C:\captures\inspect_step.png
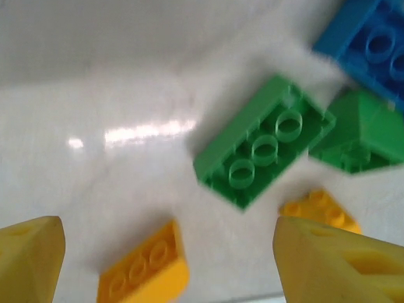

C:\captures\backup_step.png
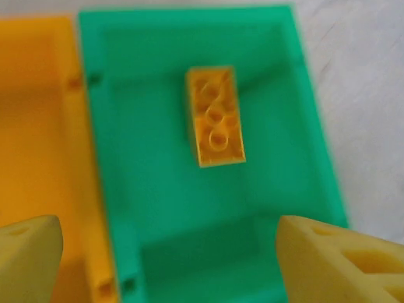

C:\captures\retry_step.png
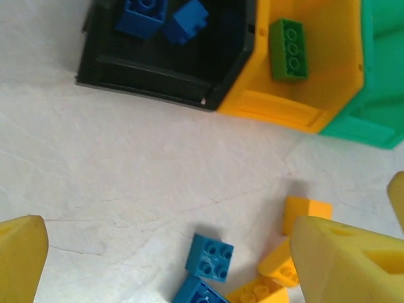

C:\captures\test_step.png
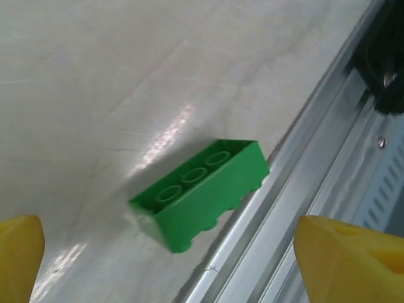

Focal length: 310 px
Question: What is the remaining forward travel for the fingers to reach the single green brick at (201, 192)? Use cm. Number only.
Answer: 4.1

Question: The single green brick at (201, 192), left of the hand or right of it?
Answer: right

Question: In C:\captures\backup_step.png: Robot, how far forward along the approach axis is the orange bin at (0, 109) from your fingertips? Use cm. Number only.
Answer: 10.9

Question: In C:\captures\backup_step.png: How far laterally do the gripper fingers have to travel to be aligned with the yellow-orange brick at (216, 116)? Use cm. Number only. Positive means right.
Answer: +3.3

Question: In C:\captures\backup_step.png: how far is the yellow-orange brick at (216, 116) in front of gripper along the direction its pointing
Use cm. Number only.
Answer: 11.7

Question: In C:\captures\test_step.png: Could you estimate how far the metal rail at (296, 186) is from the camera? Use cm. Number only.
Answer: 20.0

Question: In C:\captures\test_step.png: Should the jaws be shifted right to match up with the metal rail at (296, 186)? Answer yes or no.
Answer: Yes

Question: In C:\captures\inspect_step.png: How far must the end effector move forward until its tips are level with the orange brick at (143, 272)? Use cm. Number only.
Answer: 4.4

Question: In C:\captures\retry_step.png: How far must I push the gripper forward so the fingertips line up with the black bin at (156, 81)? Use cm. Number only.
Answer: 15.9

